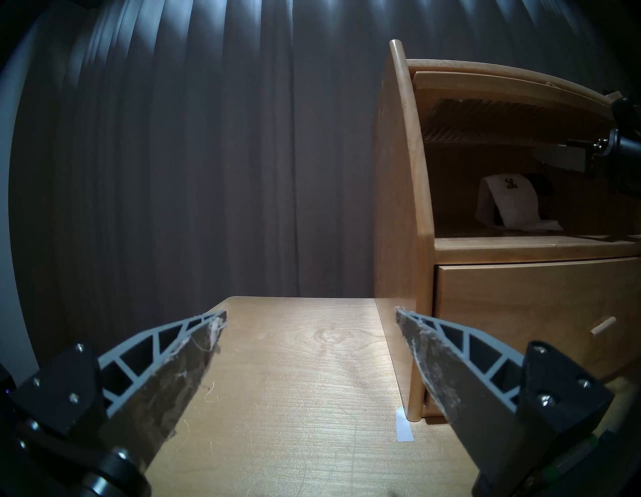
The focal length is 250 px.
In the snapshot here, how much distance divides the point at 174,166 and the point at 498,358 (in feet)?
4.475

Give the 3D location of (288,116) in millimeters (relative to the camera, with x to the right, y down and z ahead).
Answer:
(-126, -580, 1042)

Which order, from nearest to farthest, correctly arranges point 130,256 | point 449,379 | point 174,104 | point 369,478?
point 449,379
point 369,478
point 174,104
point 130,256

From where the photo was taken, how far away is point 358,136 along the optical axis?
1.026 m

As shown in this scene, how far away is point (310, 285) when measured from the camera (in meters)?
1.115

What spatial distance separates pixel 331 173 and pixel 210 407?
3.175ft

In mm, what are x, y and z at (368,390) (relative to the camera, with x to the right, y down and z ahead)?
(59, 163, 264)

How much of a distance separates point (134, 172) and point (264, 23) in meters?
0.993

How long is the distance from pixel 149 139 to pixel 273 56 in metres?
0.740

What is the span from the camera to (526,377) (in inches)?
1.92

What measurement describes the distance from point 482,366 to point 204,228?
1.223m

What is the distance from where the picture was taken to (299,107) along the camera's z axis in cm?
103.9

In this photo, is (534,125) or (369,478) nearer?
(369,478)

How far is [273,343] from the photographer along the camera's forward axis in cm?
37.7

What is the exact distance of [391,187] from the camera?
307 mm

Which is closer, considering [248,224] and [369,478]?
[369,478]

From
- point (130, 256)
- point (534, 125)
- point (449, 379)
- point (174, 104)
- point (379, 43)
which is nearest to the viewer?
point (449, 379)

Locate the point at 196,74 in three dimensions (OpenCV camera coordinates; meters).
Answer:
(-0.595, -0.850, 1.062)

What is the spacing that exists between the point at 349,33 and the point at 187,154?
95.1 cm

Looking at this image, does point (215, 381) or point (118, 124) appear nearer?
point (215, 381)

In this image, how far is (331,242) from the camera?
108.2 cm

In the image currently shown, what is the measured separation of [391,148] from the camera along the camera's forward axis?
0.285 metres

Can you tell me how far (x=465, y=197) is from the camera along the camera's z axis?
0.502 m
